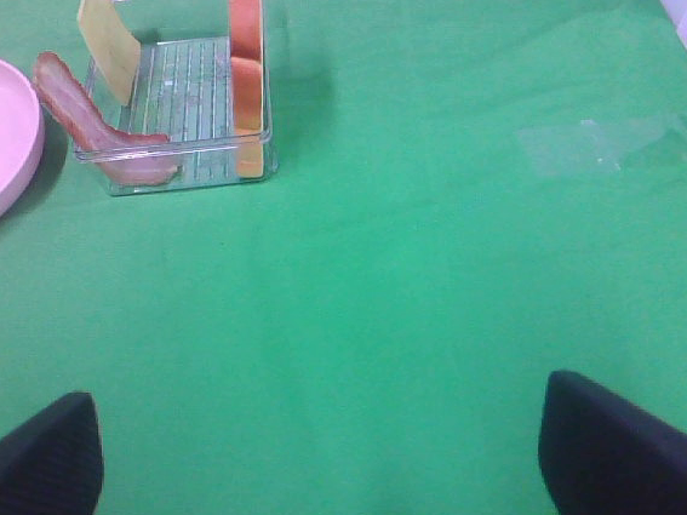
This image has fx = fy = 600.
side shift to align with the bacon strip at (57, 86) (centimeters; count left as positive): 15.2
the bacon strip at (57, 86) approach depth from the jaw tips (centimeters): 30.2
